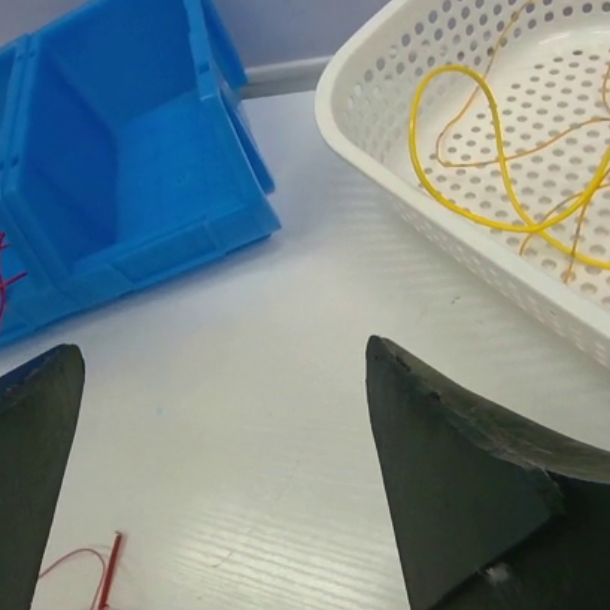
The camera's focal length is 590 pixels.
> The white basket at [446, 18] should sit in the middle of the final image. Adding canvas is not allowed, only trimming: which side, right or left?
(A) left
(B) right
(A) left
> Would the horizontal pixel coordinate of the centre be smaller than that of the blue bin at [99, 133]?
(A) yes
(B) no
(B) no
